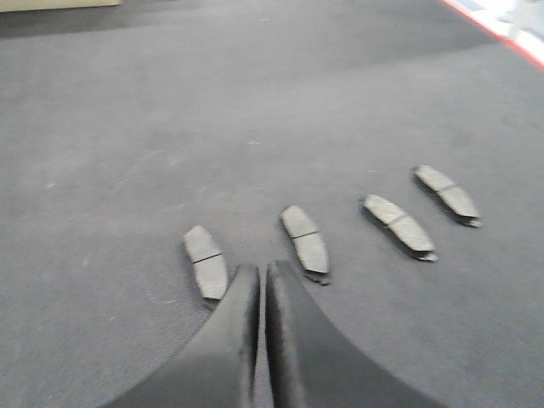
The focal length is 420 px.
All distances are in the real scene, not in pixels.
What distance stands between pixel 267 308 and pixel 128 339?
0.349 metres

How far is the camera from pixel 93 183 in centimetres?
55.4

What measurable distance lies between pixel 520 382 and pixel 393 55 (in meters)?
0.622

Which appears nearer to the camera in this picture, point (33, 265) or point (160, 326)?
point (160, 326)

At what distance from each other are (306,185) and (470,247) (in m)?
0.212

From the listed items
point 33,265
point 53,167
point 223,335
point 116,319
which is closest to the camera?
point 223,335

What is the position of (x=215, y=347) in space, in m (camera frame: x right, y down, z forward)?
(-0.009, 0.031, 0.082)

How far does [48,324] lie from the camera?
41.7 cm

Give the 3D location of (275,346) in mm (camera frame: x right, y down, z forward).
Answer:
(3, 33, 89)

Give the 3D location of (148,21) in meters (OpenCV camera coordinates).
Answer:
(-0.242, -0.350, 0.894)

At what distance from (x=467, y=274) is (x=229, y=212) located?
0.938 feet

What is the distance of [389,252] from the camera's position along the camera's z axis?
1.627 feet

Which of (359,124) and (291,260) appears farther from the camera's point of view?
(359,124)

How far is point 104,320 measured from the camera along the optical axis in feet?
1.387

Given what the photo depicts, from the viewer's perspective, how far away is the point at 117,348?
0.405 m

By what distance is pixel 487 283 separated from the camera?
0.473 m

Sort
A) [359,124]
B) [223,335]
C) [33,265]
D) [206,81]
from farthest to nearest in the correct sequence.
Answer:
[206,81] → [359,124] → [33,265] → [223,335]

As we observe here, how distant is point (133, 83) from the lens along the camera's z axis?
726mm

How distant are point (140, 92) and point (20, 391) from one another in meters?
0.477

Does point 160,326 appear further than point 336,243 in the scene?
No

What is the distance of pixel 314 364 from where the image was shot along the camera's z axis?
7.3cm

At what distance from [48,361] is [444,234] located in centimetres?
45.3

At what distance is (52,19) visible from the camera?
2.903ft
